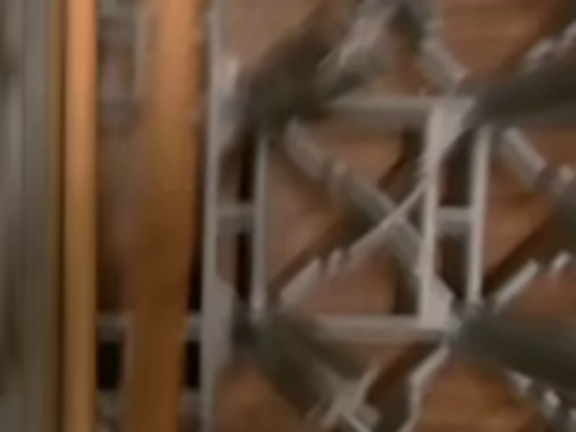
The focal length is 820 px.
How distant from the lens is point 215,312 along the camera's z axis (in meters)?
0.197

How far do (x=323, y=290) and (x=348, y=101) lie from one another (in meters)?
0.045

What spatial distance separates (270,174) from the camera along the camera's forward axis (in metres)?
0.198

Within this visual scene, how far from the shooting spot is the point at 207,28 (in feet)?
0.637

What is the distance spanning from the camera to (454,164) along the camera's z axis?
20.4cm

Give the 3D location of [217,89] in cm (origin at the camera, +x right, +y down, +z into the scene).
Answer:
(-1.7, -3.0, 19.5)

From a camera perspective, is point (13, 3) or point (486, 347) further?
point (486, 347)

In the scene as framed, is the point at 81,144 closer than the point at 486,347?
Yes

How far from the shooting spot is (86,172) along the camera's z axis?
187mm

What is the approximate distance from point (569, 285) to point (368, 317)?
0.164ft

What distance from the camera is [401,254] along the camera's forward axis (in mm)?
203

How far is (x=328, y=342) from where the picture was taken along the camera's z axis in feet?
0.667

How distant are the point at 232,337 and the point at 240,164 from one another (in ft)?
0.137

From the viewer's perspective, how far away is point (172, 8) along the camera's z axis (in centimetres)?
19.0

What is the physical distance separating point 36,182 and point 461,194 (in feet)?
0.329

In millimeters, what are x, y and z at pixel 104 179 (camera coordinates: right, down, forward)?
(-43, -9, 188)

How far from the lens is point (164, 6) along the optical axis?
0.621 ft

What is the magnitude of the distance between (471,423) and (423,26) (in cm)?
9.8

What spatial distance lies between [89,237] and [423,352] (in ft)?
0.282

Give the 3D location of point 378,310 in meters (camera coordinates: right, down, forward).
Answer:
(0.021, 0.023, 0.204)
